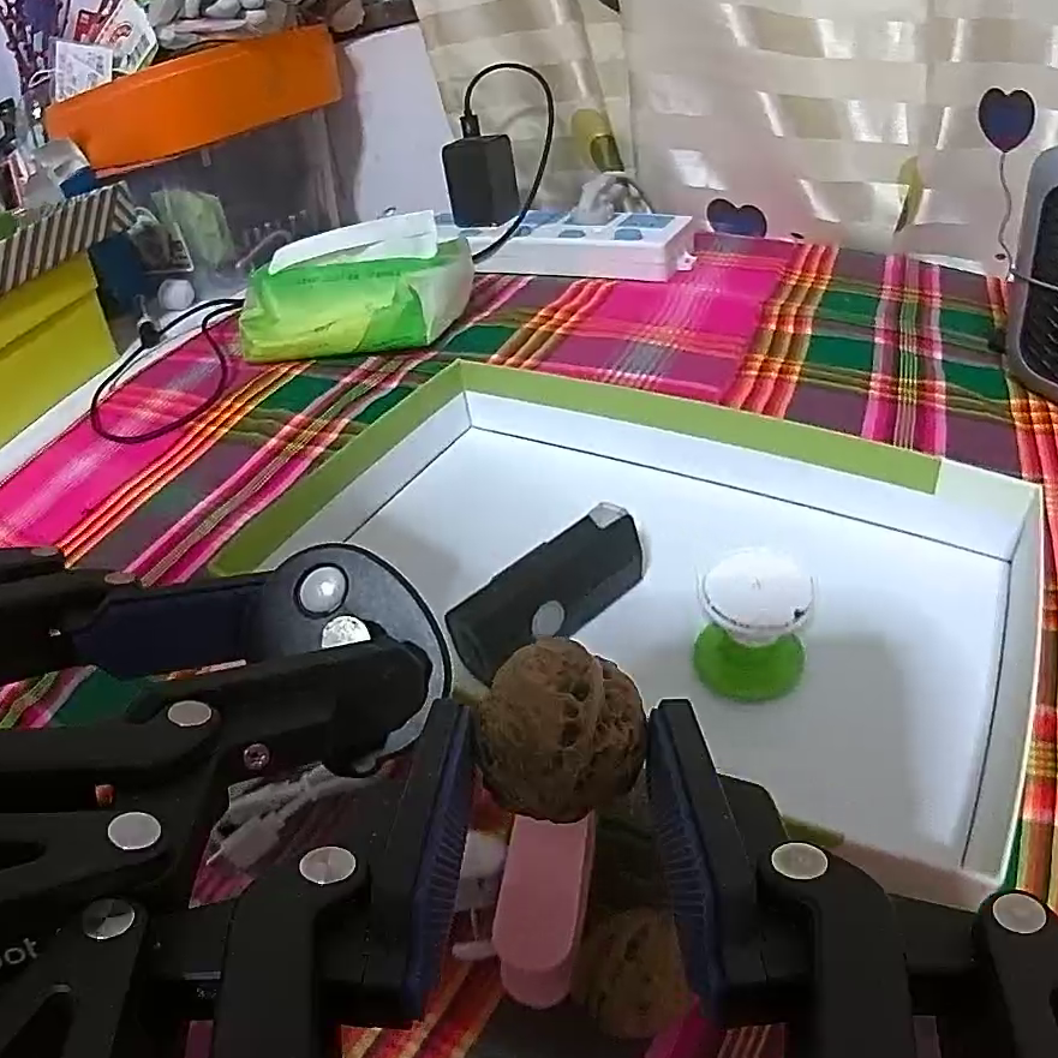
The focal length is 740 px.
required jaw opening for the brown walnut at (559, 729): 28 millimeters
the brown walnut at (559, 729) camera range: 110 millimeters
